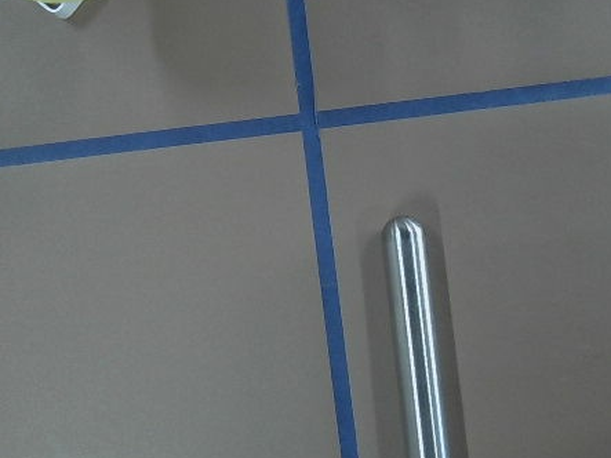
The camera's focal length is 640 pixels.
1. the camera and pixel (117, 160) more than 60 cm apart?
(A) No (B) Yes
A
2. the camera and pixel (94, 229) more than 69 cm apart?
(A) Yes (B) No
B
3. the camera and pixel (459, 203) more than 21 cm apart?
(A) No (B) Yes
B
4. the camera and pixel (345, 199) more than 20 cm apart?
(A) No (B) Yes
B
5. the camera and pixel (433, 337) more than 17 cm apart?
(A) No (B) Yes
B
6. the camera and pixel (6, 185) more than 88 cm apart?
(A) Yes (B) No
B
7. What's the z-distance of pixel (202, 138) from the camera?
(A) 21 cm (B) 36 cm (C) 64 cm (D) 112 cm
B
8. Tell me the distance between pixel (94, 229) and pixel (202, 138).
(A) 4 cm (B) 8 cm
B
